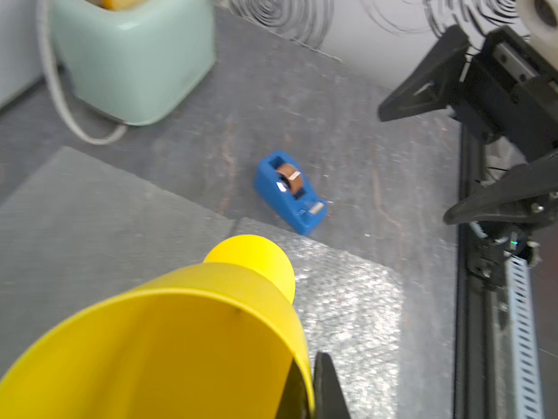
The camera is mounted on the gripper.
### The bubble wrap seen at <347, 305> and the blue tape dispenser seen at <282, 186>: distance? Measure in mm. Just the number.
178

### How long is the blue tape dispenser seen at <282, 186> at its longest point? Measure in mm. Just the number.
118

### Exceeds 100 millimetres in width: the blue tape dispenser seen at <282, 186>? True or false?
False.

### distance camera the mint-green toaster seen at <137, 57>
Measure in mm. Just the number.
367

